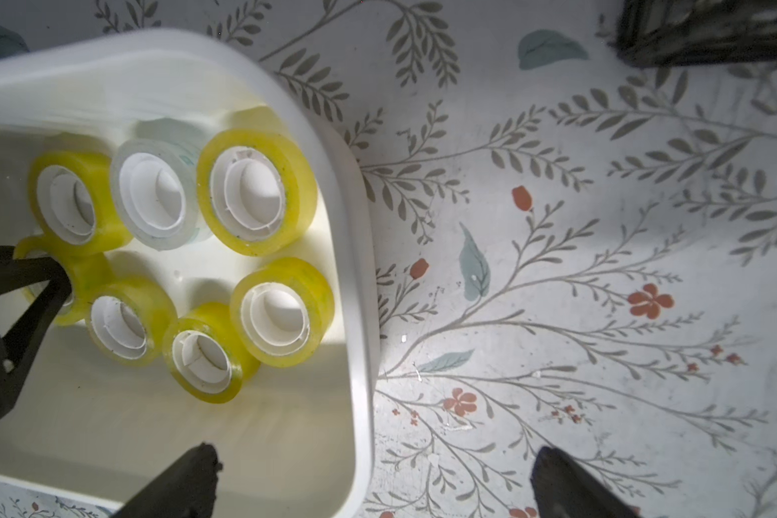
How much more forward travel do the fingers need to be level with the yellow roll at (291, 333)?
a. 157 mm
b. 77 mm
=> b
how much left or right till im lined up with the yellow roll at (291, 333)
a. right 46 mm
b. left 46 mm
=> b
